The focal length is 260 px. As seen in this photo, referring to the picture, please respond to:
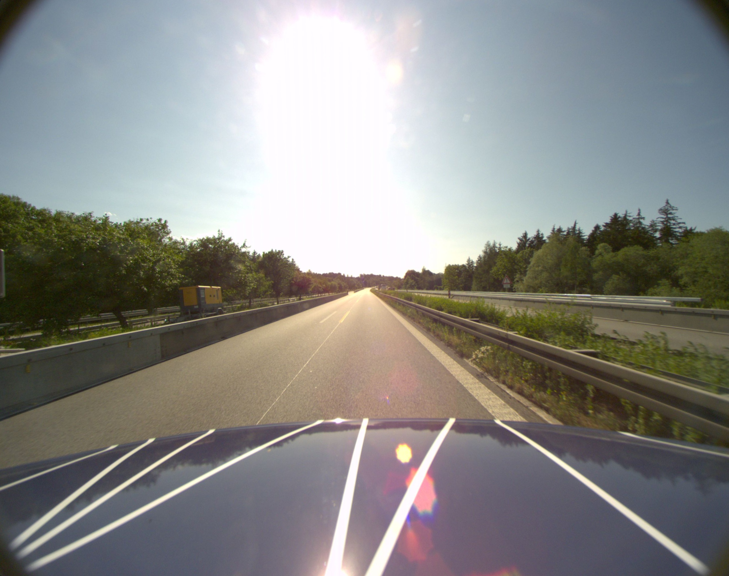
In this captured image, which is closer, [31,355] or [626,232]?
[31,355]

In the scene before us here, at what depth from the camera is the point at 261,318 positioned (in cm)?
1149

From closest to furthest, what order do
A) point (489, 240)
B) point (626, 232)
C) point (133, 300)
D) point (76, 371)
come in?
point (76, 371) → point (133, 300) → point (489, 240) → point (626, 232)

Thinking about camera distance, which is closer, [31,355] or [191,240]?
[31,355]

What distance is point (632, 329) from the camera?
999 centimetres

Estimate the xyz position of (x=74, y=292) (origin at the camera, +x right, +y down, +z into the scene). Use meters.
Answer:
(-11.73, 0.09, 10.29)

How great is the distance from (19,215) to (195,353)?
2993 centimetres

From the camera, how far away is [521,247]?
72440 mm

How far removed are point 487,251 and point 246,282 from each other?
131 feet

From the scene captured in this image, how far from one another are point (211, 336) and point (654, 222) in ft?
334

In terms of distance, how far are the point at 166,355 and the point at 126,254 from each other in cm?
811

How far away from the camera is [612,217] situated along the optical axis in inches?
2231

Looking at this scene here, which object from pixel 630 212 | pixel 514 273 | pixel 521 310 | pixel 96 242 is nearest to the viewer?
pixel 96 242

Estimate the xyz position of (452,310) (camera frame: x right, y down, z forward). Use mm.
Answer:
(2789, 639, 8271)

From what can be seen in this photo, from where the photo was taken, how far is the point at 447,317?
819cm

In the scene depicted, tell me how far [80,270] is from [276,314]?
7875mm

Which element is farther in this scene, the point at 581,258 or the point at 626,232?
the point at 626,232

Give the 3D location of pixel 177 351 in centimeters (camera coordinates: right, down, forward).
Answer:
(-467, 150, 635)

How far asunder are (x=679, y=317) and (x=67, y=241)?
2280 cm

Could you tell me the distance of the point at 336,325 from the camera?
1145 centimetres

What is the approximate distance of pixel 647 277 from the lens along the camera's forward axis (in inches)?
1407

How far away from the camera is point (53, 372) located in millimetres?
3839

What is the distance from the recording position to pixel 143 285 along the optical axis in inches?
493
